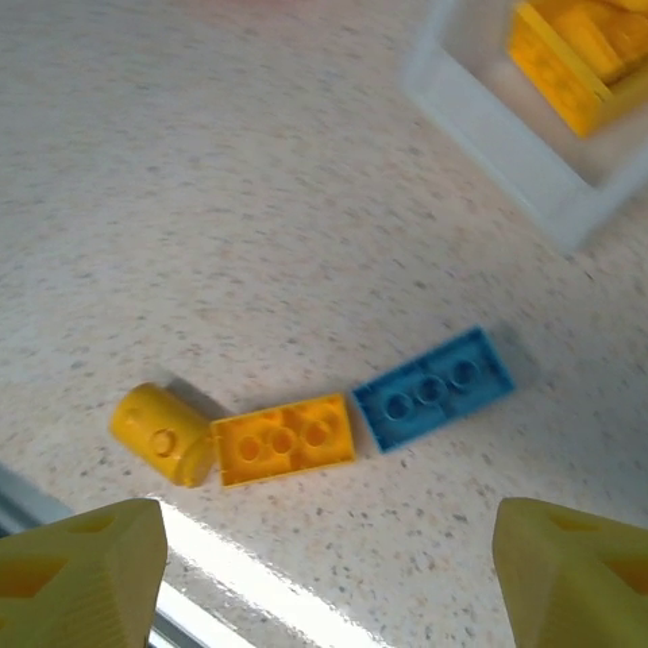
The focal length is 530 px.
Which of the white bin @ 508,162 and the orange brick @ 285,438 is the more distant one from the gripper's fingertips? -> the white bin
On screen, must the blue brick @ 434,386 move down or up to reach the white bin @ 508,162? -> up
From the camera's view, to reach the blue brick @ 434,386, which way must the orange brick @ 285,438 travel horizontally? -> right
